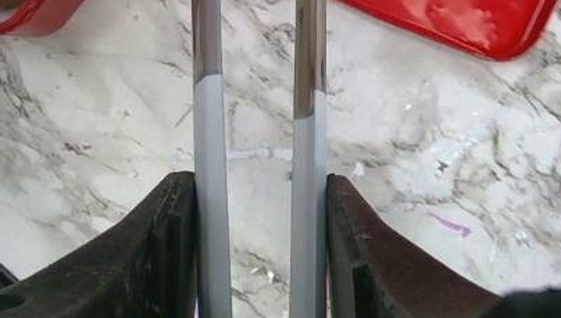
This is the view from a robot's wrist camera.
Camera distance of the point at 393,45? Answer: 32.2 cm.
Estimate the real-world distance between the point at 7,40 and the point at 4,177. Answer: 7.3 cm.
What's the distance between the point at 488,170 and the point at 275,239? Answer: 12.4 cm.
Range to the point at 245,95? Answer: 32.3 cm.
